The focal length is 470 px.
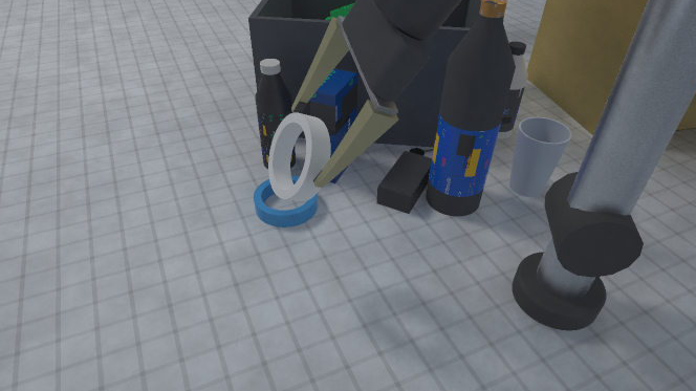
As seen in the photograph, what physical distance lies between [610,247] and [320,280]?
351mm

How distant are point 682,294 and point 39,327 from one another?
32.70 inches

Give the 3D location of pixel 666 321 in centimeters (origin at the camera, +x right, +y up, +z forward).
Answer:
(40.7, -16.1, 59.0)

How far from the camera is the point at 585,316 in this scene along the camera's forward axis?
55.7 centimetres

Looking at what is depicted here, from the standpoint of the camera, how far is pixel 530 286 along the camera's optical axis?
587 mm

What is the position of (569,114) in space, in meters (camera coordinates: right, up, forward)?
(0.468, 0.169, 0.997)

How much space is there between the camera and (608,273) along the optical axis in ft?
1.692

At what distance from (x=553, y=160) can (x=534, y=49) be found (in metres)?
0.470

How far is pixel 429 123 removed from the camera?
86.3 centimetres

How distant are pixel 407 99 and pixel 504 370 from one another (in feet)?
1.598

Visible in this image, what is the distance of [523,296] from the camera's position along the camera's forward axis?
0.587 metres

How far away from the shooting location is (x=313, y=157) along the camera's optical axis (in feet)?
1.625

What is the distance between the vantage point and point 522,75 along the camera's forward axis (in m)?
0.848

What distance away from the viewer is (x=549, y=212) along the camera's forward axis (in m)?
0.548
